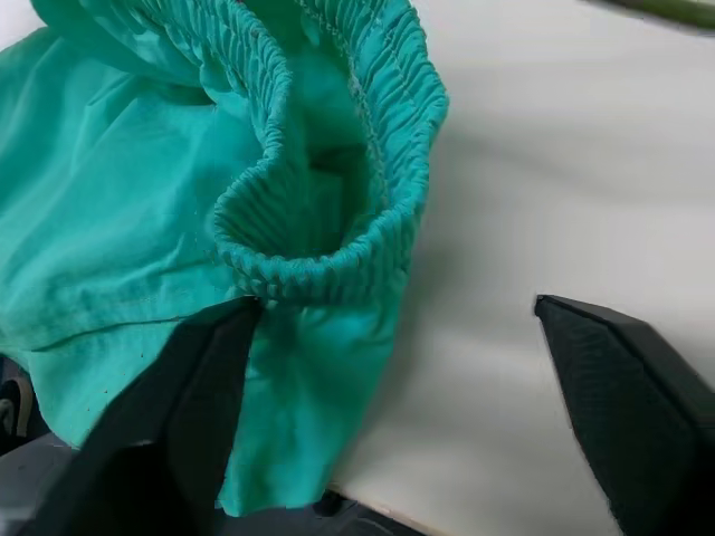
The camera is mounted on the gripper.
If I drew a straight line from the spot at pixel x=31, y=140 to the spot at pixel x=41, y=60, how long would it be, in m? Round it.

Approx. 0.04m.

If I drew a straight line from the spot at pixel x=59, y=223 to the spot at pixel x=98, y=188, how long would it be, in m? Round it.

Approx. 0.02m.

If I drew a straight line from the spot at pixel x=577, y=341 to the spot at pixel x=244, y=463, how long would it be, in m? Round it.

Approx. 0.08m.

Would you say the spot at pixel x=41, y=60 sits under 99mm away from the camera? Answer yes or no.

No.

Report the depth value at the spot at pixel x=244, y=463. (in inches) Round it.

Approx. 4in.

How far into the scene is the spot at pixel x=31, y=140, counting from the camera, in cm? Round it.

Approx. 19cm.

